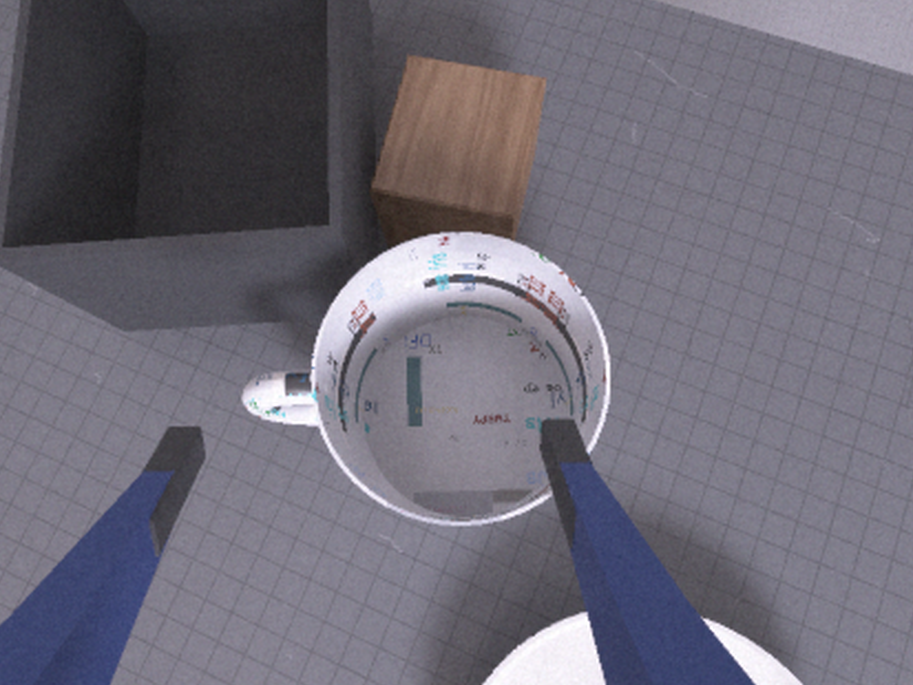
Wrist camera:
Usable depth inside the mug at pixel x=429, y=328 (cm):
7.9 cm
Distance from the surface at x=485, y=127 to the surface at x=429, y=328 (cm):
7.9 cm
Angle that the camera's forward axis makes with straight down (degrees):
14 deg
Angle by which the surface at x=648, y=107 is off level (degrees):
0 deg
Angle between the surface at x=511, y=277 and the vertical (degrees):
1 deg
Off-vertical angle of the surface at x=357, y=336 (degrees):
1 deg
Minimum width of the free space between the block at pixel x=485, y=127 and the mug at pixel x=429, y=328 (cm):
1.8 cm
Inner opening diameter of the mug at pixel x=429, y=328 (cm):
7.8 cm
